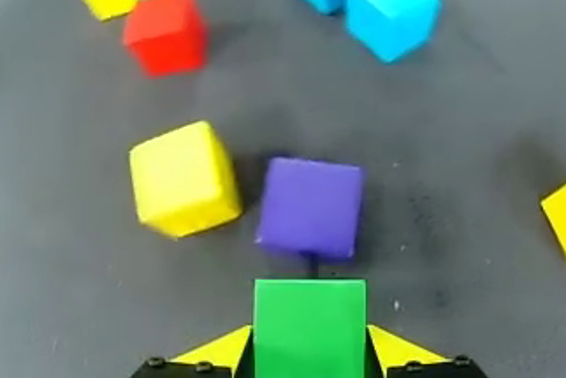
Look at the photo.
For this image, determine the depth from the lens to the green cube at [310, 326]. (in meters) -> 0.094
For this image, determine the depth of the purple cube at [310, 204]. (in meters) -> 0.115
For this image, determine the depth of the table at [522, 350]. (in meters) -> 0.127
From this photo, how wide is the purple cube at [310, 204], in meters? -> 0.030
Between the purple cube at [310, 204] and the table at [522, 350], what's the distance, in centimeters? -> 10.6
